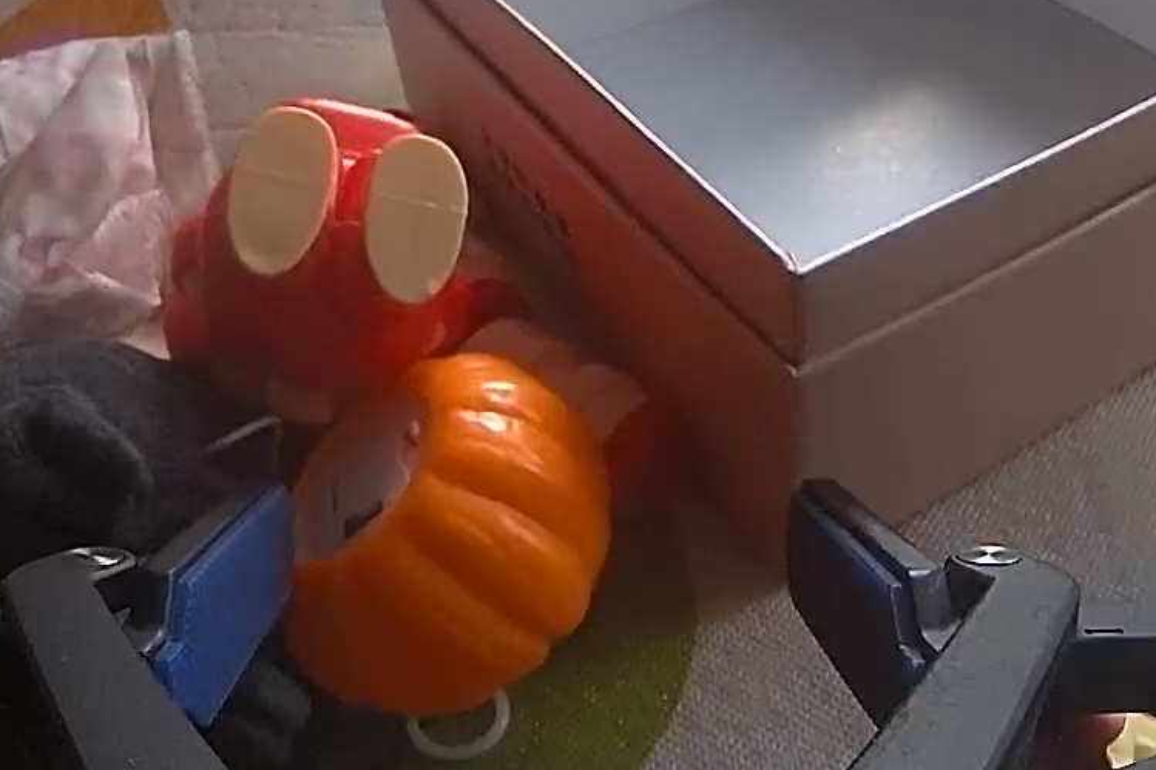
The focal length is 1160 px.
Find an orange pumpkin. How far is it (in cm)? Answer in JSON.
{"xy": [449, 514], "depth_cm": 15.8}
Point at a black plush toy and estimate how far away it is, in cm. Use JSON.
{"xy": [64, 445], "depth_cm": 14.3}
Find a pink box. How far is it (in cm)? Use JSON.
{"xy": [895, 104], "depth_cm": 30.8}
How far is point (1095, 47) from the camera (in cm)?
31.7
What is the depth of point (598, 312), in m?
0.23
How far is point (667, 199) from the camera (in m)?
0.19
